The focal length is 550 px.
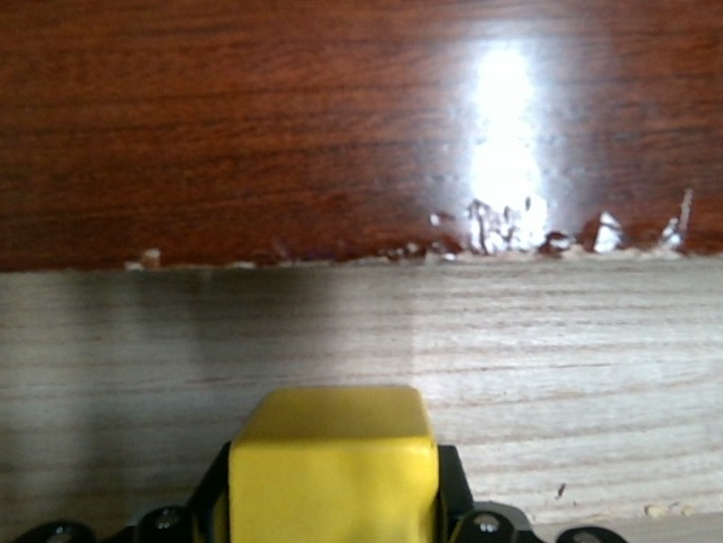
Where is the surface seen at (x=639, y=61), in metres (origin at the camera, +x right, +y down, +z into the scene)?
(0.048, -0.036, 0.092)

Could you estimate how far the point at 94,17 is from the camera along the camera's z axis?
0.089m

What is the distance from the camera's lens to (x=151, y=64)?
3.53 inches

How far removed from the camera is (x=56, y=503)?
7.05 inches

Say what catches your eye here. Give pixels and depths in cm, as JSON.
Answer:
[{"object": "yellow block", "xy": [331, 493], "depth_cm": 13.0}]

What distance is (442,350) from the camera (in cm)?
18.1

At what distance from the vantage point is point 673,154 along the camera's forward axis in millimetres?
93

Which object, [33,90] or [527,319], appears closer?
[33,90]

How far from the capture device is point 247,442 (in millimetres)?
131

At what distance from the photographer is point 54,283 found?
17.6 cm

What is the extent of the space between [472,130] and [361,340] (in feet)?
0.332

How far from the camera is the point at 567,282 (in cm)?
18.1

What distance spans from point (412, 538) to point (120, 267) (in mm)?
91

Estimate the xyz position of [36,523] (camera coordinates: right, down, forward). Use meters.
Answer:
(-0.105, 0.082, 0.179)

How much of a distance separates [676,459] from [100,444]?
19.4 cm

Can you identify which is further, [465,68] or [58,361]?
[58,361]

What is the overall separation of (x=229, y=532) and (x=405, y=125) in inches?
4.23

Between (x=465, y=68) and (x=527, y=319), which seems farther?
(x=527, y=319)
